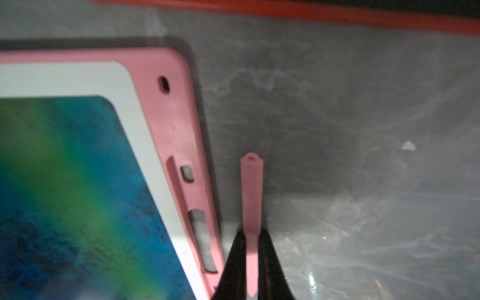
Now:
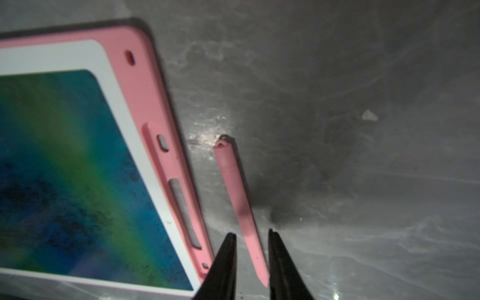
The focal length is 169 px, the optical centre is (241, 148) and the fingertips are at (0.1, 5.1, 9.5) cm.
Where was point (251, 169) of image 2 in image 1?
[283, 196]
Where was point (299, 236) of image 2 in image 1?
[319, 252]
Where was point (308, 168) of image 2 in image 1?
[341, 193]
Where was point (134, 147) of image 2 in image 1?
[154, 181]
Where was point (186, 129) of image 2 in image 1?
[216, 158]
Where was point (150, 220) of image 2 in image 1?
[161, 252]
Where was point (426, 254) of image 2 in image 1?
[429, 258]
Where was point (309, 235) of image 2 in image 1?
[329, 251]
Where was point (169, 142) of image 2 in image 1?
[198, 174]
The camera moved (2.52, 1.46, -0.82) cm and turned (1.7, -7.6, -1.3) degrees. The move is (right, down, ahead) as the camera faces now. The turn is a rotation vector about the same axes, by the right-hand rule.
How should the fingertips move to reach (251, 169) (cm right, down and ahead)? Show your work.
Same point in image 1: (283, 196)
Lens distortion: small
Corrected for the turn = (283, 196) rotated by (-1.7, 7.6, 1.3) degrees = (307, 205)
Parallax in x = 307 - 251 = 56 px
Pixels from centre = 307 - 241 = 66 px
Depth = (focal length × move right - pixels from centre × move ahead) / parallax = (169 × 2.52 - 66 × (-0.82)) / 56 = (425.88 - (-54.12)) / 56 = 480 / 56 = 8.6 cm
Right of the camera = (x - centre x) × depth / focal length = (251 - 241) × 8.6 / 169 = 0.5 cm
Down from the camera = (y - centre y) × depth / focal length = (169 - 148) × 8.6 / 169 = 1.1 cm
Offset = (right, down, depth) - fingertips = (0.5, 1.1, 8.6) - (0.1, 5.1, 9.5) = (0.4, -4.0, -0.9) cm
Between the fingers? no
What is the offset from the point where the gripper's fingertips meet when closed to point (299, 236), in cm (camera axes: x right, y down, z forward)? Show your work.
Same point in image 1: (319, 252)
Lens distortion: small
Corrected for the turn = (319, 252) rotated by (-1.7, 7.6, 1.3) degrees = (347, 269)
Parallax in x = 347 - 299 = 48 px
Pixels from centre = 347 - 241 = 106 px
Depth = (focal length × move right - pixels from centre × move ahead) / parallax = (169 × 2.52 - 106 × (-0.82)) / 48 = (425.88 - (-86.92)) / 48 = 512.8 / 48 = 10.7 cm
Right of the camera ≈ 3.7 cm
Down from the camera ≈ 5.2 cm
Offset = (right, down, depth) - fingertips = (3.7, 5.2, 10.7) - (0.1, 5.1, 9.5) = (3.6, 0.1, 1.2) cm
Between the fingers? maybe
